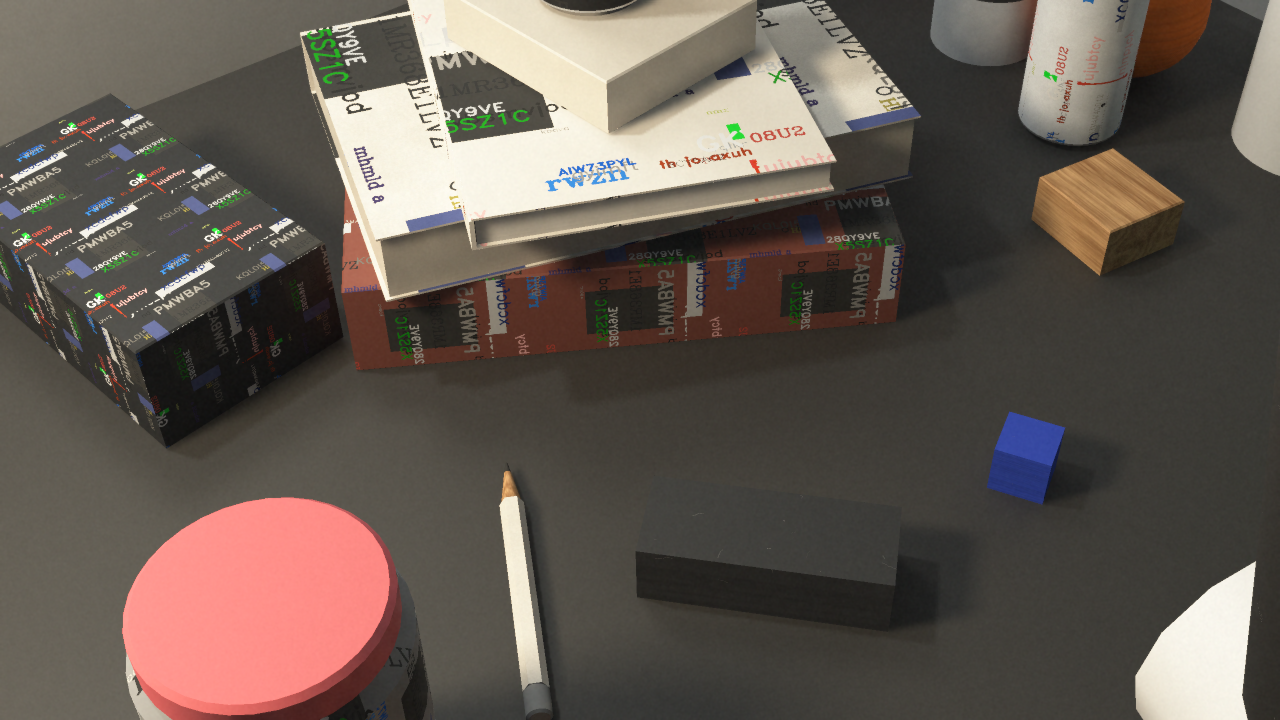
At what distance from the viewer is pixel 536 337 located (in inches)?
27.68

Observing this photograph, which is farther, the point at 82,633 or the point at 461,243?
the point at 461,243

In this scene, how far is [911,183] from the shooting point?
798 millimetres

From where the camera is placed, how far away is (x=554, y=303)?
690mm

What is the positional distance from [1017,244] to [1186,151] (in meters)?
0.124

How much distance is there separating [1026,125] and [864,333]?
0.183 m

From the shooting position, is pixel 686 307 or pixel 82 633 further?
pixel 686 307

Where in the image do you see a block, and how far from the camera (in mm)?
[1025,457], 629 mm

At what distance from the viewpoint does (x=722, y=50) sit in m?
0.694

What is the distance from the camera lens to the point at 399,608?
458 mm

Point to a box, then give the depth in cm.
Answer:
(156, 269), 67.0 cm

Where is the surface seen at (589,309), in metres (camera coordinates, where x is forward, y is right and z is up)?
(0.695, -0.022, 0.022)

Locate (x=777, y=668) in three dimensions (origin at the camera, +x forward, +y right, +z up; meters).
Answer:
(0.586, 0.051, -0.115)

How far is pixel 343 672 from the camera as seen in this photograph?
0.433 meters

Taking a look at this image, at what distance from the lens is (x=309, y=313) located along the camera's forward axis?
696mm

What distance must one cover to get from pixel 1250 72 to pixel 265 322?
503mm

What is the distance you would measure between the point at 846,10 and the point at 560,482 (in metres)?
0.398

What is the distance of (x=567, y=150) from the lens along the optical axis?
2.162 ft

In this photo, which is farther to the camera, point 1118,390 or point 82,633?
point 1118,390
